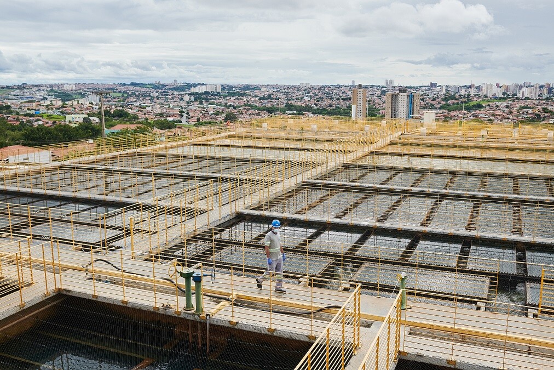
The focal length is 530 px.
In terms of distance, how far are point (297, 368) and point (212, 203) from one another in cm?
1039

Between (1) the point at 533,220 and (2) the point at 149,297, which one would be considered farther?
(1) the point at 533,220

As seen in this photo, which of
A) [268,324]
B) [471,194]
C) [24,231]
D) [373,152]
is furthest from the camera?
[373,152]

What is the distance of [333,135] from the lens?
37875 mm

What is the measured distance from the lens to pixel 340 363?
22.8ft

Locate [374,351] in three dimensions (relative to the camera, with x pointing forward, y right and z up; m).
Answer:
(6.97, 1.29, -2.19)

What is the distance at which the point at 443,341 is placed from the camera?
7.55m

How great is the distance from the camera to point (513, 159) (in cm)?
2717

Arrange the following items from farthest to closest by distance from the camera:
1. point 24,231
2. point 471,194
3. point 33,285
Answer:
1. point 471,194
2. point 24,231
3. point 33,285

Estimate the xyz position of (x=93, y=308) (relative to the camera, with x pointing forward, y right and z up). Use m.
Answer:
(9.42, -3.27, -2.19)

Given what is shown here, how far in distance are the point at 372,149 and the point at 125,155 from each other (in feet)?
44.7

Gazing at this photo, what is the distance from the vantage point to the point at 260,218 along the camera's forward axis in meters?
15.3

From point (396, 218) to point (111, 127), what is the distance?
60.2m

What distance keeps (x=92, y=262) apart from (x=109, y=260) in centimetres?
128

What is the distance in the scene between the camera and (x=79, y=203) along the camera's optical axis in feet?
58.1

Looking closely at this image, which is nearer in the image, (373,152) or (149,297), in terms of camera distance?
(149,297)

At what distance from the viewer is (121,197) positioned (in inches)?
690

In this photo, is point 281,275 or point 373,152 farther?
point 373,152

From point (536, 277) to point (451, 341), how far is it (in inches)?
176

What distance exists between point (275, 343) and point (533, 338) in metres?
3.69

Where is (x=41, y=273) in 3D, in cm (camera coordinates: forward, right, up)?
(1016, -452, -169)

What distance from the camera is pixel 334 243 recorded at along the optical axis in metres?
13.4

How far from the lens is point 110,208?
1698cm
